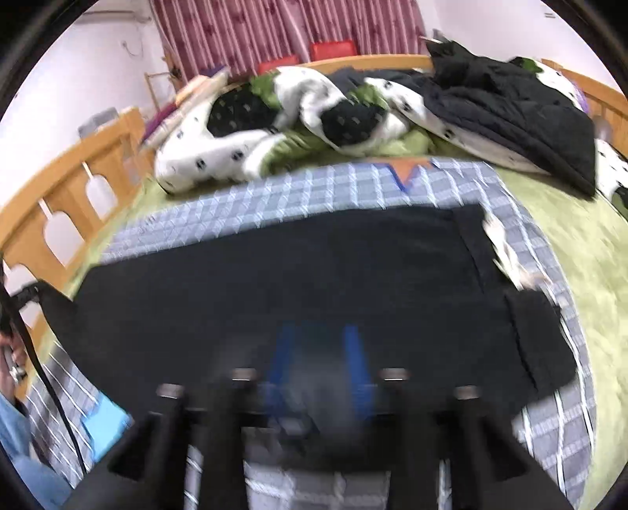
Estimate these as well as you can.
Operator: Could you estimate how much farther point (167, 155) is from the camera than point (240, 219)? A rough figure will do.
Robot: ~68 mm
Operator: Could you estimate how much farther point (502, 245) is from the camera than point (306, 370)? A rough figure will do.
Robot: ~32 mm
Operator: Could you estimate how much farther point (225, 228) is from the camera than point (315, 319)? A rough figure will do.
Robot: ~191 mm
Operator: I need to know if point (177, 356) is closer than 90 mm to the camera.
Robot: no
Operator: How far are point (240, 219) and point (502, 245) from each other? A rough figure will do.
Robot: ~420 mm
Operator: how far apart point (177, 356) and point (306, 370)
A rough figure will do.
Robot: ~155 mm
